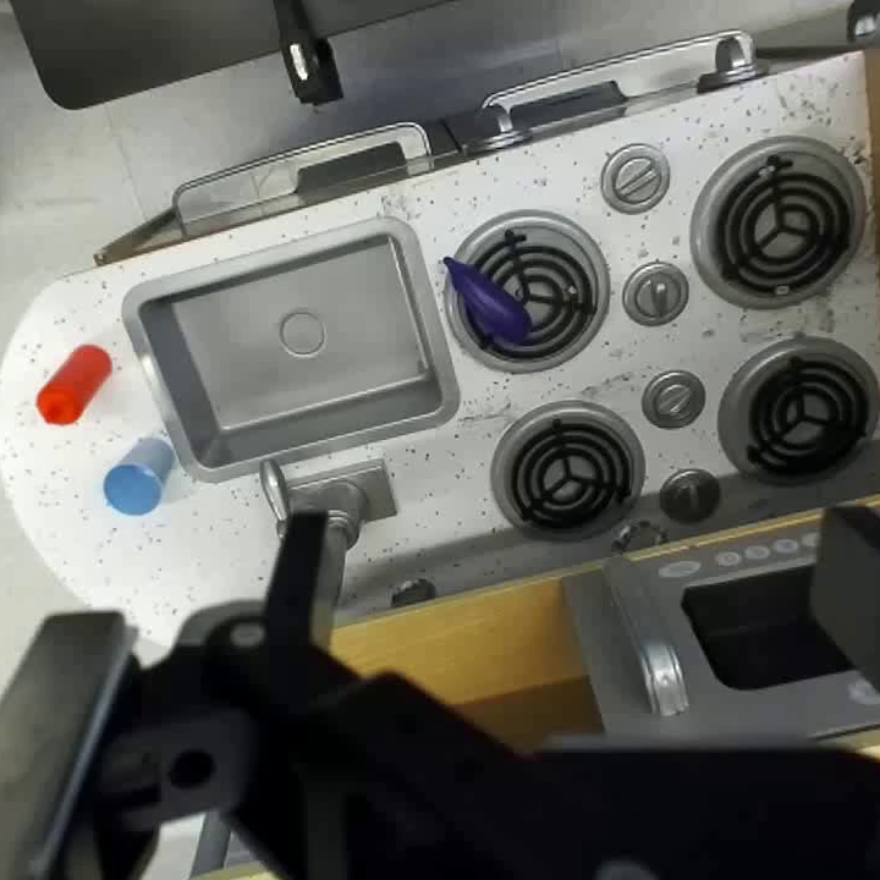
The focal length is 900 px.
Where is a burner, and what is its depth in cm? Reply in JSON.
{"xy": [531, 252], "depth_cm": 72.4}
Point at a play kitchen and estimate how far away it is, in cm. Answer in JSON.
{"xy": [493, 331], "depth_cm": 74.1}
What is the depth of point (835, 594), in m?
0.15
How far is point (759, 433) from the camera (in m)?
0.79
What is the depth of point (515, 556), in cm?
80.1
